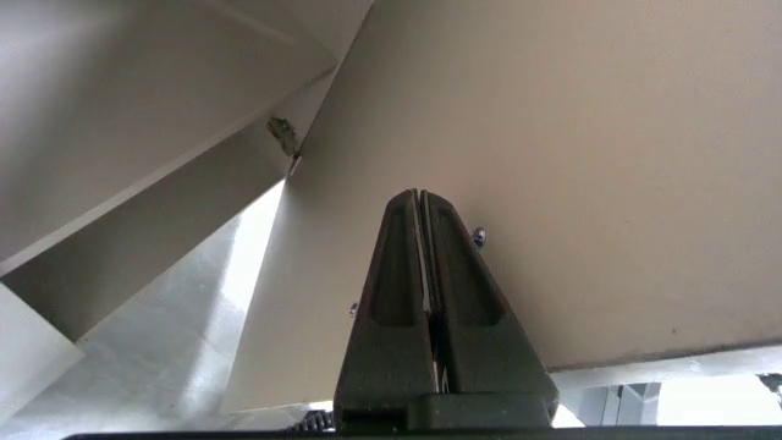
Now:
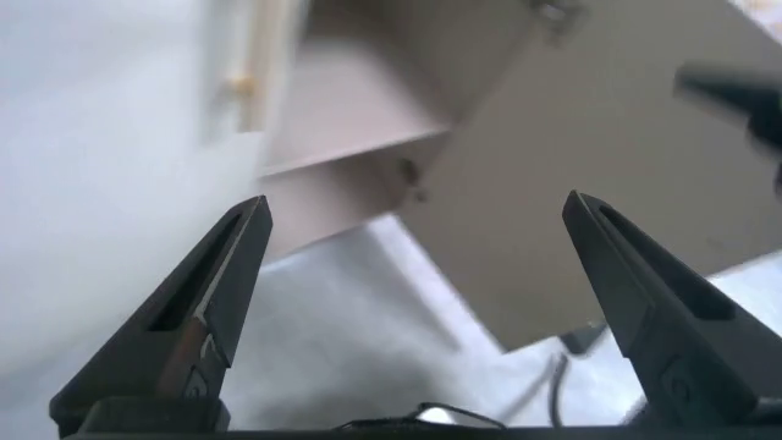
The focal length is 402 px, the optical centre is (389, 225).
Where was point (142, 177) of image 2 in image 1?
out of view
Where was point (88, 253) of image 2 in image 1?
out of view
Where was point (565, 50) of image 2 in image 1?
out of view
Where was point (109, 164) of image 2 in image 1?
out of view
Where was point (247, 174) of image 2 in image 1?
out of view
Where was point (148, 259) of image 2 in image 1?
out of view
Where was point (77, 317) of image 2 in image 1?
out of view
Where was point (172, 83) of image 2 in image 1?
out of view
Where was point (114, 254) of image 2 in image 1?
out of view
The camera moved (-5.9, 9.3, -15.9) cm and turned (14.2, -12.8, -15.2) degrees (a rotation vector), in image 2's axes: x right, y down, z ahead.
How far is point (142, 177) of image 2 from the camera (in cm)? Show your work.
Same point in image 1: out of view, so can't triangulate
Depth by eye ≈ 35.7 cm
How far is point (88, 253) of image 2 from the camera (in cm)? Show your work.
Same point in image 1: out of view, so can't triangulate
Depth by eye ≈ 41.6 cm
